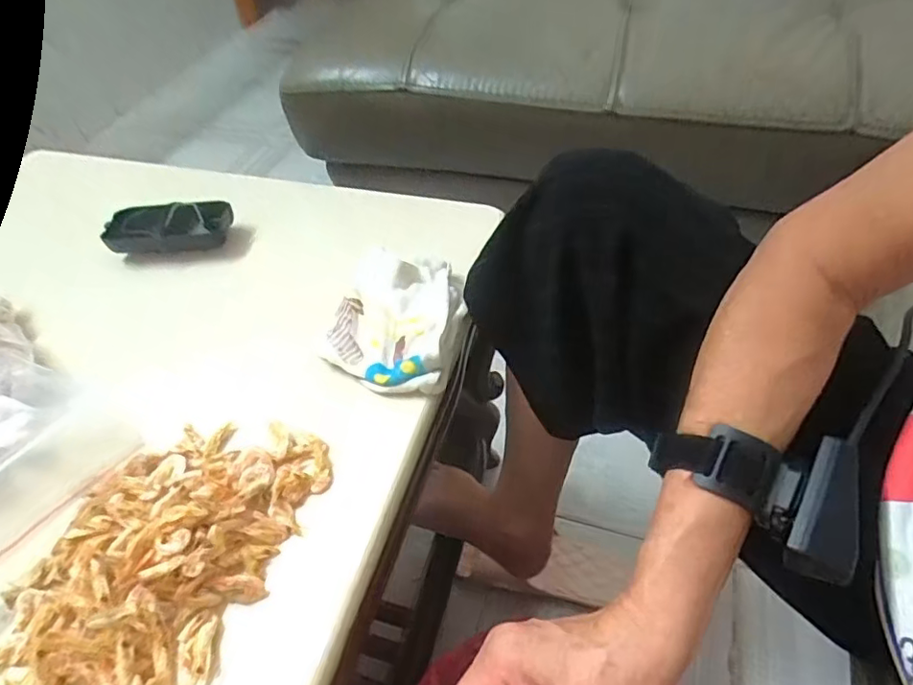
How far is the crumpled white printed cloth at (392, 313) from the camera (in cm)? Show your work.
Endpoints: (427, 259), (380, 394)
Actual size ≈ 10.9 cm
Apparent size = √((427 − 380)² + (394 − 259)²) = 143 px
Focal length ≈ 560 px
Distance from the camera = focal length × actual size / apparent size = 560 × 10.9 / 143 = 42.7 cm
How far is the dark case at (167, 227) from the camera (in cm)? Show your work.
Endpoints: (102, 231), (231, 225)
Actual size ≈ 12.0 cm
Apparent size = √((231 − 102)² + (231 − 225)²) = 129 px
Distance from the camera = focal length × actual size / apparent size = 560 × 12.0 / 129 = 52.1 cm
